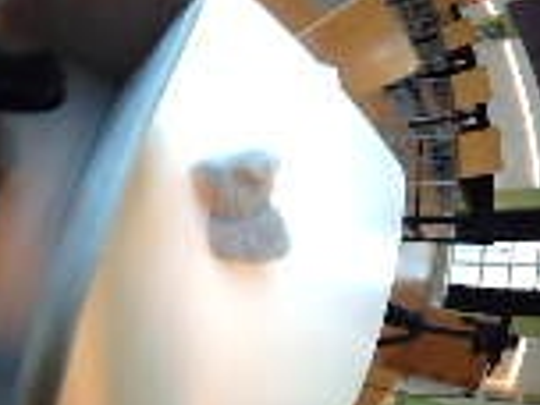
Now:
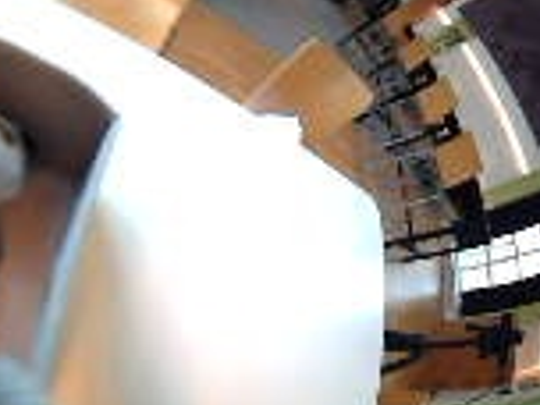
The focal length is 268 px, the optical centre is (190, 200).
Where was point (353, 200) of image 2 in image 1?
[382, 163]
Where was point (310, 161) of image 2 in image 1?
[350, 112]
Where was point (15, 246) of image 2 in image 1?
[38, 146]
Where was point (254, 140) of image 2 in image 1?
[300, 75]
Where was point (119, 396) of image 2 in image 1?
[134, 325]
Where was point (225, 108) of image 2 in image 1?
[278, 35]
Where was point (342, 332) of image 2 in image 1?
[352, 291]
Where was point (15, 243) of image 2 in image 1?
[38, 142]
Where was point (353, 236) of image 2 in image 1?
[373, 200]
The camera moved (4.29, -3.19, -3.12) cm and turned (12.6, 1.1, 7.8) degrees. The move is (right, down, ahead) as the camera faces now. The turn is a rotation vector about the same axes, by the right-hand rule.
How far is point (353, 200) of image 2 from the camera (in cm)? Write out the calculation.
Same point in image 1: (382, 163)
Lens distortion: too large to triangulate
Estimated depth: about 66.3 cm
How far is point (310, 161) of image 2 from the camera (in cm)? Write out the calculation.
Same point in image 1: (350, 112)
Lens distortion: too large to triangulate
Estimated depth: about 60.2 cm
